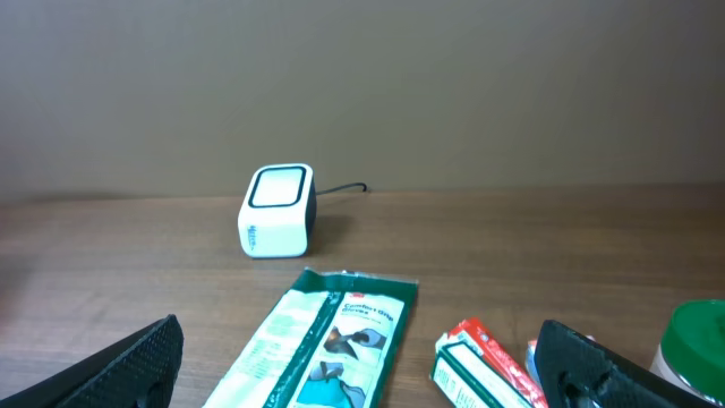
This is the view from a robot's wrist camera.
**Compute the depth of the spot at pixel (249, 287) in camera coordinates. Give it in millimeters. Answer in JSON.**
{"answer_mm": 430}

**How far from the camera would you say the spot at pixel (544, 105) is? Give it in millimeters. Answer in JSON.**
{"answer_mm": 543}

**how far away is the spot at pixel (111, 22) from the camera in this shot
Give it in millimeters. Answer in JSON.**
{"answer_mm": 586}

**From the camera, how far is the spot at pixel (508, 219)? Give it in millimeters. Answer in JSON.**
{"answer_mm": 510}

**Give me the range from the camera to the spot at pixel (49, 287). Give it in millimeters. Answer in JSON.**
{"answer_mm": 472}

